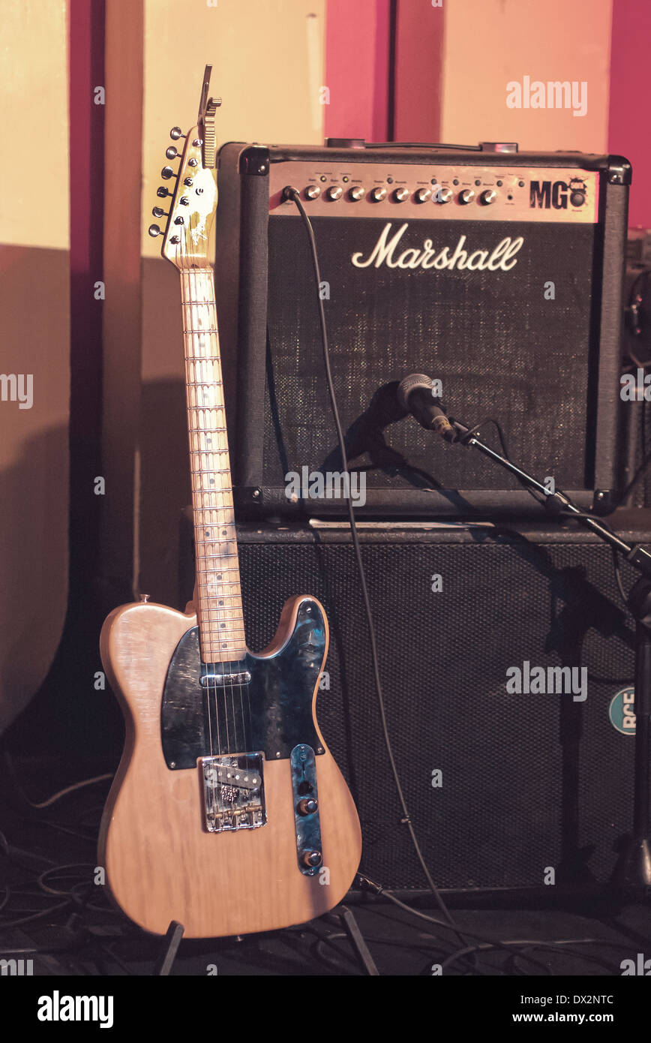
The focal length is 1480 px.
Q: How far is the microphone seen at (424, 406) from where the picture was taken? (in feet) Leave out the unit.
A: 6.0
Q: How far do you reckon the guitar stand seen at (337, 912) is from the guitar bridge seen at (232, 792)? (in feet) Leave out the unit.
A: 0.7
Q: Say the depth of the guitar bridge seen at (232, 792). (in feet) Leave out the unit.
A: 5.6
